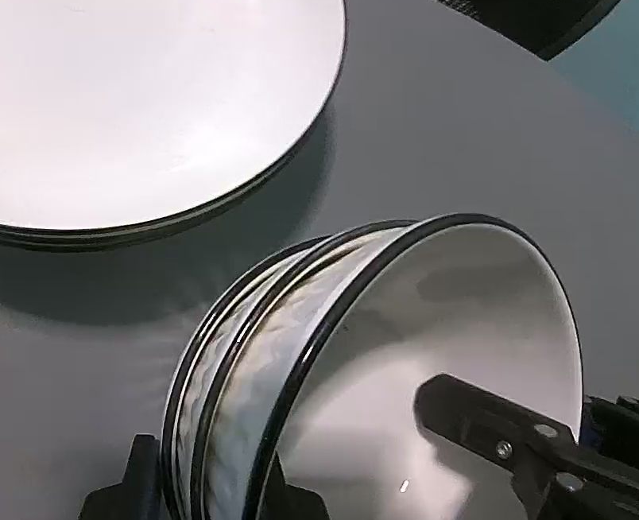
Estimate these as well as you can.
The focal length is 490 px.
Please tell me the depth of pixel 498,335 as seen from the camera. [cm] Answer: About 13.1 cm.
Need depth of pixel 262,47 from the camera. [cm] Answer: 14.7 cm.
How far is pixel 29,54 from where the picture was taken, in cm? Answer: That's 12.5 cm.
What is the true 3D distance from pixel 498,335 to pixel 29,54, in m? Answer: My estimate is 0.164 m.
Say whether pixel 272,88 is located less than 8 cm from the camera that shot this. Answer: no
